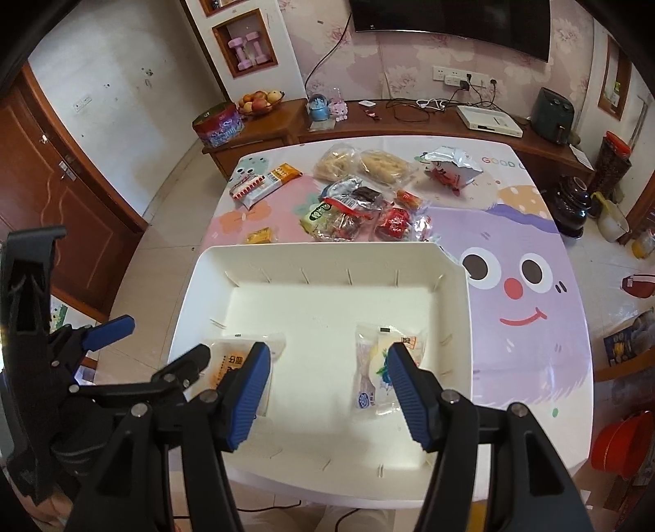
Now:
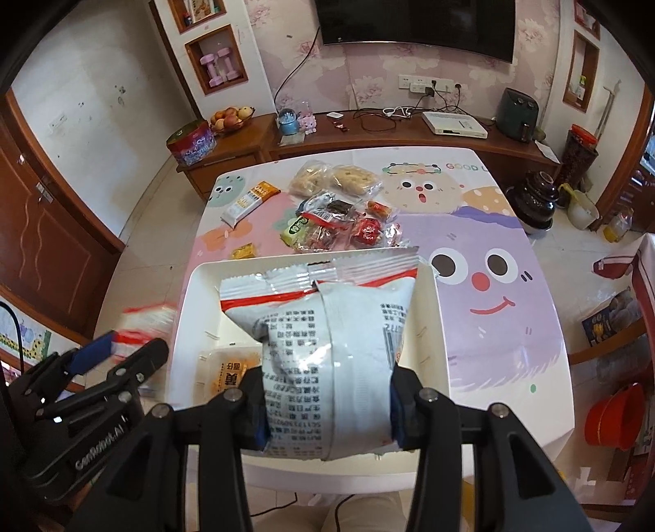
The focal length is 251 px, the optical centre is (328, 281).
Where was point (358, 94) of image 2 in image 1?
[392, 84]
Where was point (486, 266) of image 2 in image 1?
[520, 271]
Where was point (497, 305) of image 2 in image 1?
[529, 317]
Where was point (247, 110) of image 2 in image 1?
[276, 94]
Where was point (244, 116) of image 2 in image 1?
[273, 99]
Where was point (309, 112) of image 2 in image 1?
[341, 99]
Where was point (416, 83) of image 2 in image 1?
[451, 76]
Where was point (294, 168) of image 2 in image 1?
[320, 151]
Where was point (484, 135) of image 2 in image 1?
[519, 134]
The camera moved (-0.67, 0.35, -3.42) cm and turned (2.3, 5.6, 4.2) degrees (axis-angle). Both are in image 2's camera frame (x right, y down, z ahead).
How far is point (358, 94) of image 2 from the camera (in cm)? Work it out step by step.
Same point in image 1: (392, 84)
Lens distortion: too large to triangulate
Depth by eye: about 115.4 cm
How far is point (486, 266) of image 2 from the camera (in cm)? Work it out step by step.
Same point in image 1: (520, 271)
Lens distortion: too large to triangulate
Depth by eye: about 34.3 cm
